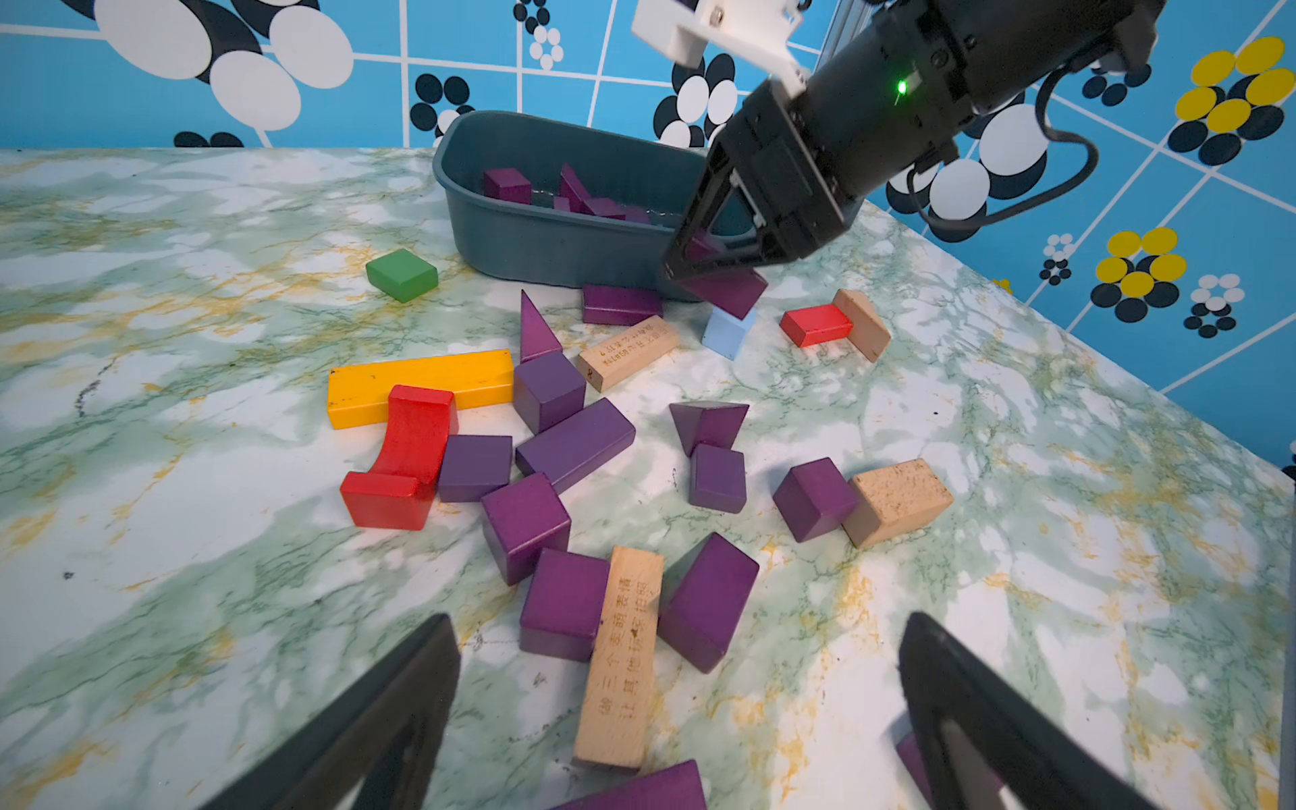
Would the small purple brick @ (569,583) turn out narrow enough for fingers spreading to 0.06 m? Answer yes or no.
Yes
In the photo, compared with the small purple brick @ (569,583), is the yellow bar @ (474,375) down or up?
up
